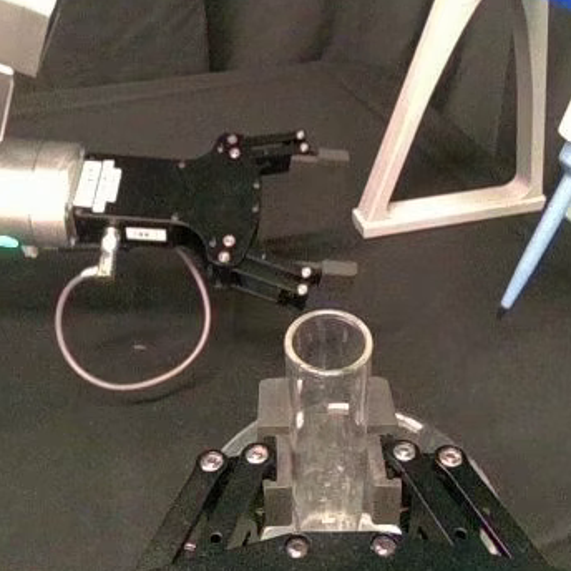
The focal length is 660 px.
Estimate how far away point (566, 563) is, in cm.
30.9
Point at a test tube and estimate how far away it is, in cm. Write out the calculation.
Pixel: (329, 342)
Edge pixels: (291, 419), (366, 419)
Size in the image = 366 - 291 = 75 px
Real size ≈ 1.6 cm
Depth = focal length * real size / size in the image = 660 * 1.6 / 75 = 14.1 cm
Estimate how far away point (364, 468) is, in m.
0.141
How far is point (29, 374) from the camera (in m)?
0.387
